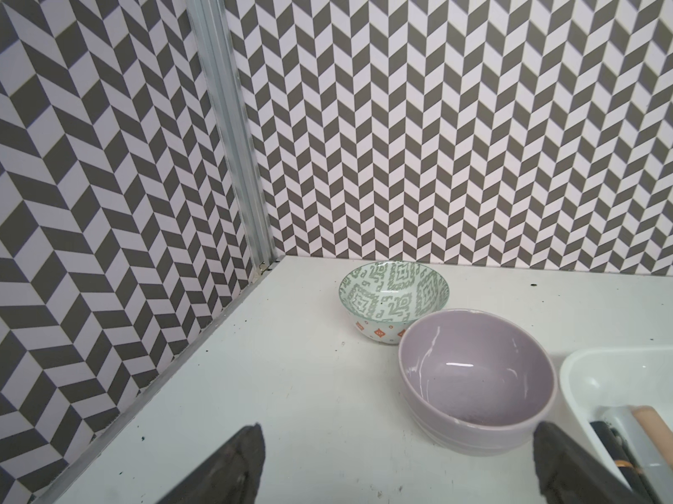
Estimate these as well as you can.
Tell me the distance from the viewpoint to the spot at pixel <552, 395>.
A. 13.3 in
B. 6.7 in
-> B. 6.7 in
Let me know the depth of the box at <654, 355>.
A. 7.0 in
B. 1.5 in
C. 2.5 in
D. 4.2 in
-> A. 7.0 in
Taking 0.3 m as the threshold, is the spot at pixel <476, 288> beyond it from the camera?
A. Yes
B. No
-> A. Yes
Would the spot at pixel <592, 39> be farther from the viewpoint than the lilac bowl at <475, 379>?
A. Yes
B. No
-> A. Yes
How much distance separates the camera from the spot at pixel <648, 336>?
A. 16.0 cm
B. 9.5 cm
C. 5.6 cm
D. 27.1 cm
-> D. 27.1 cm
